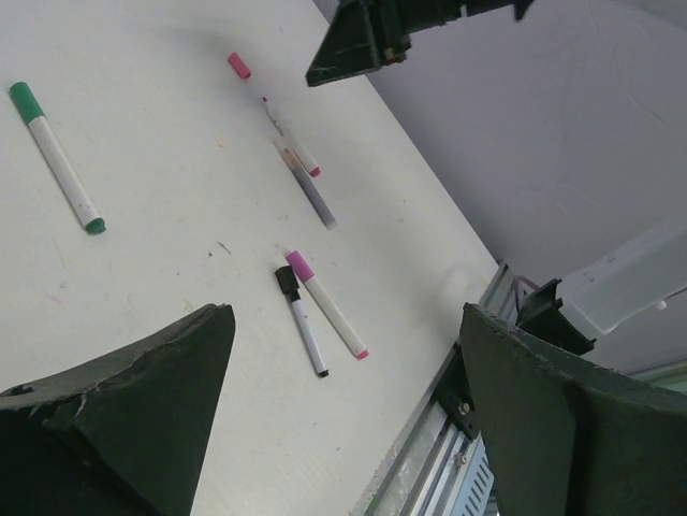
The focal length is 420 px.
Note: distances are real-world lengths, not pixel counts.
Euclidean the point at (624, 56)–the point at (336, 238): 49.3 cm
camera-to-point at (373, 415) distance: 38.4 cm
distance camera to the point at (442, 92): 72.5 cm
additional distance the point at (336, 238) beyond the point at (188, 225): 12.3 cm
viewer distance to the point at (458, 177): 75.8 cm
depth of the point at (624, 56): 58.4 cm
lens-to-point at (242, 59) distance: 51.2 cm
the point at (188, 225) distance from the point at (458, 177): 54.5 cm
